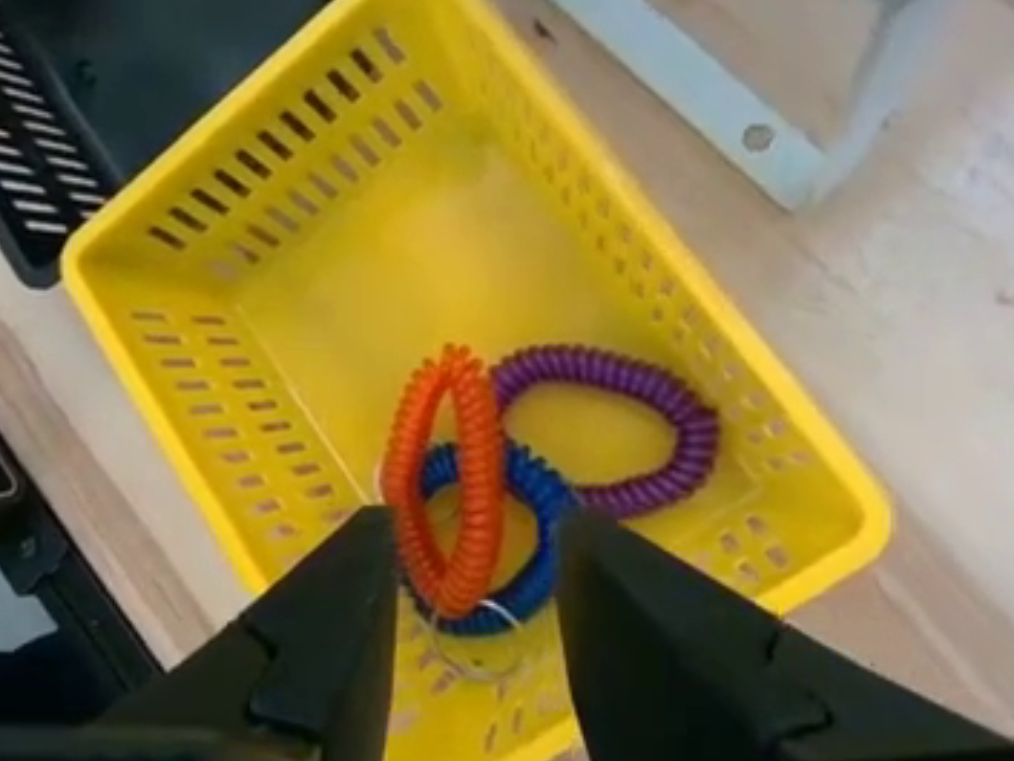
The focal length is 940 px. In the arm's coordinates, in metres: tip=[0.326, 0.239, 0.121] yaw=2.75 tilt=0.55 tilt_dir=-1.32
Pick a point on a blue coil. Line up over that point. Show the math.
Blue coil: pixel (509, 538)
Going straight down, the gripper lands at: (612, 494)
Offset right in the picture ~ -0.025 m
Offset up in the picture ~ -0.011 m
Picture right, in the arm's axes = (cos(yaw), sin(yaw)) = (cos(2.75), sin(2.75)) = (-0.924, 0.382)
Picture up, in the arm's axes = (-sin(yaw), cos(yaw)) = (-0.382, -0.924)
Move = offset right * picture right + offset up * picture up = -0.025 * (-0.924, 0.382) + (-0.011) * (-0.382, -0.924) = (0.027, 0.001) m
New position = tip + move = (0.326, 0.239) + (0.027, 0.001) = (0.353, 0.240) m
Length of the move = sqrt(0.027**2 + 0.001**2) = 0.027 m
Lined up already (within 0.02 m)? 0.027 >= 0.02, so no
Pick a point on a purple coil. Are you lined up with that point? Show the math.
Purple coil: pixel (619, 423)
Going straight down, the gripper lands at: (612, 494)
Offset right in the picture ~ 0.002 m
Offset up in the picture ~ 0.017 m
Picture right, in the arm's axes = (cos(yaw), sin(yaw)) = (cos(2.75), sin(2.75)) = (-0.924, 0.382)
Picture up, in the arm's axes = (-sin(yaw), cos(yaw)) = (-0.382, -0.924)
Move = offset right * picture right + offset up * picture up = 0.002 * (-0.924, 0.382) + 0.017 * (-0.382, -0.924) = (-0.008, -0.015) m
New position = tip + move = (0.326, 0.239) + (-0.008, -0.015) = (0.318, 0.224) m
Length of the move = sqrt((-0.008)**2 + (-0.015)**2) = 0.017 m
Lined up (within 0.02 m)? 0.017 < 0.02, so yes
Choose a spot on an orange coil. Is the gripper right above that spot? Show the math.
Orange coil: pixel (446, 478)
Going straight down, the gripper lands at: (612, 494)
Offset right in the picture ~ -0.038 m
Offset up in the picture ~ 0.004 m
Picture right, in the arm's axes = (cos(yaw), sin(yaw)) = (cos(2.75), sin(2.75)) = (-0.924, 0.382)
Picture up, in the arm's axes = (-sin(yaw), cos(yaw)) = (-0.382, -0.924)
Move = offset right * picture right + offset up * picture up = -0.038 * (-0.924, 0.382) + 0.004 * (-0.382, -0.924) = (0.034, -0.018) m
New position = tip + move = (0.326, 0.239) + (0.034, -0.018) = (0.360, 0.221) m
Length of the move = sqrt(0.034**2 + (-0.018)**2) = 0.038 m
Lined up (within 0.02 m)? 0.038 >= 0.02, so no
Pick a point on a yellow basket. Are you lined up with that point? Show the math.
Yellow basket: pixel (360, 251)
Going straight down, the gripper lands at: (612, 494)
Offset right in the picture ~ -0.067 m
Offset up in the picture ~ 0.065 m
Picture right, in the arm's axes = (cos(yaw), sin(yaw)) = (cos(2.75), sin(2.75)) = (-0.924, 0.382)
Picture up, in the arm's axes = (-sin(yaw), cos(yaw)) = (-0.382, -0.924)
Move = offset right * picture right + offset up * picture up = -0.067 * (-0.924, 0.382) + 0.065 * (-0.382, -0.924) = (0.037, -0.086) m
New position = tip + move = (0.326, 0.239) + (0.037, -0.086) = (0.363, 0.153) m
Length of the move = sqrt(0.037**2 + (-0.086)**2) = 0.094 m
Lined up (within 0.02 m)? 0.094 >= 0.02, so no
